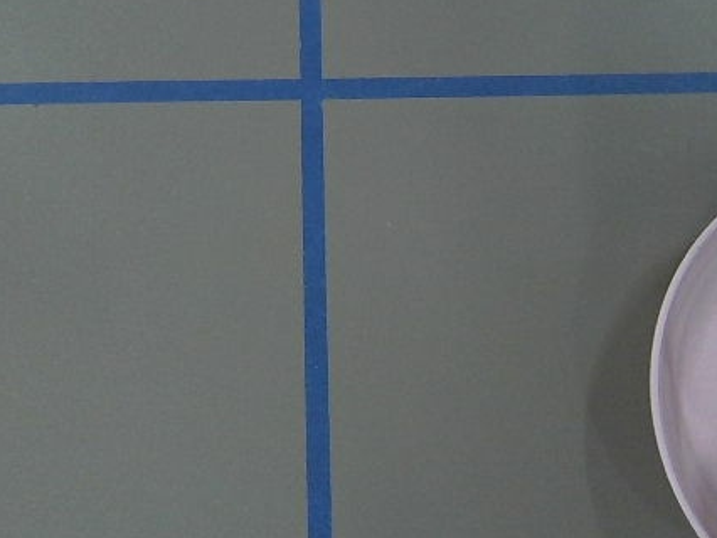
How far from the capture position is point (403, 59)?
368 millimetres

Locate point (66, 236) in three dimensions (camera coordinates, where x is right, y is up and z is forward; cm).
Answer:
(-13.3, 1.5, 36.3)

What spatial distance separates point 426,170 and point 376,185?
2.5 centimetres

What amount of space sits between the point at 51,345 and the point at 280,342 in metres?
0.101

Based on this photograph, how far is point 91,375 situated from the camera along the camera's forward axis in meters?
0.357

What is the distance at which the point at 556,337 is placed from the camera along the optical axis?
35.6 centimetres

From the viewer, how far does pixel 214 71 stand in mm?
369

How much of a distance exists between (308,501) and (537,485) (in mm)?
102

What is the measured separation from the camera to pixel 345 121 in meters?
0.366

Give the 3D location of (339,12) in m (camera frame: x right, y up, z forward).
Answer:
(-0.009, 0.124, 0.371)

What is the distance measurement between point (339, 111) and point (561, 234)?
0.119 metres

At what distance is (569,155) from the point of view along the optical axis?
0.364 m

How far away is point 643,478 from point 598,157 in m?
0.148

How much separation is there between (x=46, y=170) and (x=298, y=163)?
11.6cm

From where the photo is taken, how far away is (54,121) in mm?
367

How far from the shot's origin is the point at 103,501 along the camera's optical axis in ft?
1.156

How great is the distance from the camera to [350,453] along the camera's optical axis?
353 millimetres

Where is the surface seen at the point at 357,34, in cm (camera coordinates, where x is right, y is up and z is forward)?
(0.0, 11.3, 37.0)
